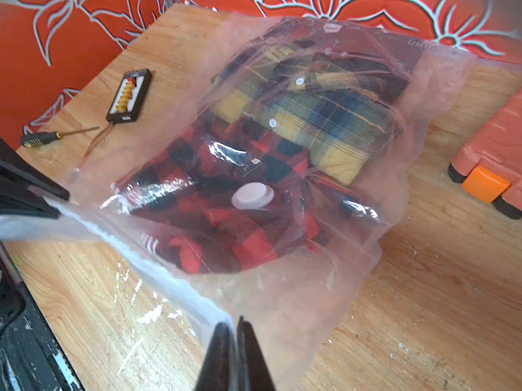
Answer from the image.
Question: Along the approach direction, how far is the yellow plaid shirt near [314, 119] past the fingertips? Roughly is fine. Write numbers in words.
Answer: thirty-one centimetres

Question: lateral delta fingertips to the yellow plaid shirt near [314, 119]
Roughly is fine. Write numbers in words.
Answer: right by eleven centimetres

